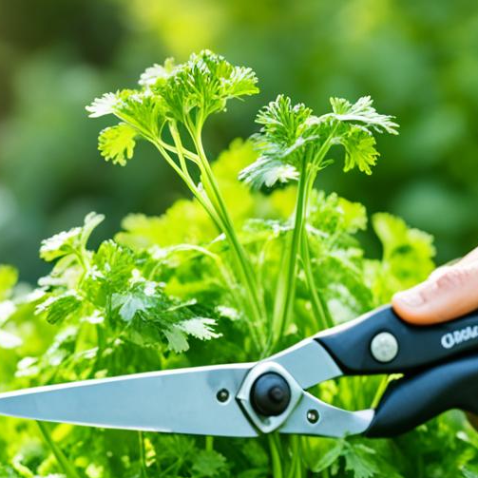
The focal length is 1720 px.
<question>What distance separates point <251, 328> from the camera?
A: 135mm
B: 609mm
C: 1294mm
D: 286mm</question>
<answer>B</answer>
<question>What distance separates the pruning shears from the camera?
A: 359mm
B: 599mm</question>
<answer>B</answer>
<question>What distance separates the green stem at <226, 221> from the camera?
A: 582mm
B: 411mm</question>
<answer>A</answer>
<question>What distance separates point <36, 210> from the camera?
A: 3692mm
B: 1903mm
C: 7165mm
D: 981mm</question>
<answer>B</answer>
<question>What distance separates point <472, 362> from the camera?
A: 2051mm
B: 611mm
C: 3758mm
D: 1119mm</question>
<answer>B</answer>
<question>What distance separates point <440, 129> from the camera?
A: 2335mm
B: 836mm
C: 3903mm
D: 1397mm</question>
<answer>D</answer>
